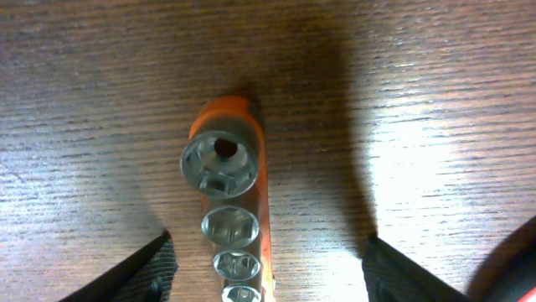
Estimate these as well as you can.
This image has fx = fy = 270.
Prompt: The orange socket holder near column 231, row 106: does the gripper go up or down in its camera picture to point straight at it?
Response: up

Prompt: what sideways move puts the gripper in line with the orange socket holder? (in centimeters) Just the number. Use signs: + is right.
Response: -0.8

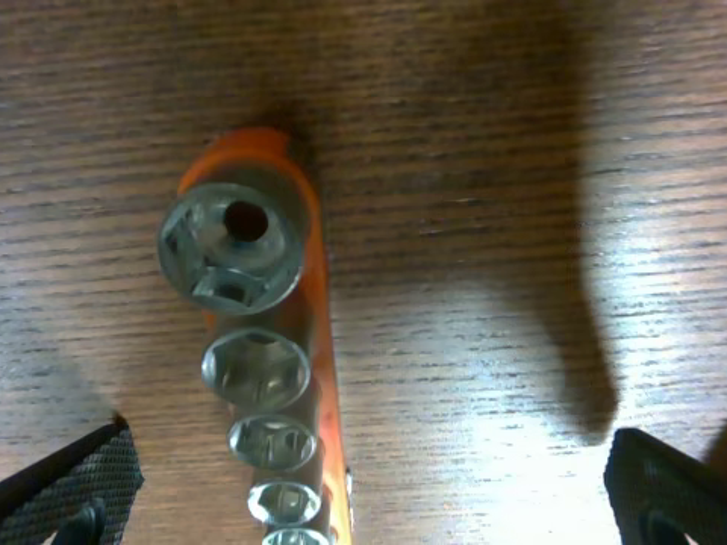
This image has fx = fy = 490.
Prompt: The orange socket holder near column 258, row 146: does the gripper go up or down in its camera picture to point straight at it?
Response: up

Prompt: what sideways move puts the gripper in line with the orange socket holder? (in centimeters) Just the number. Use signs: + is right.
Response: -1.3

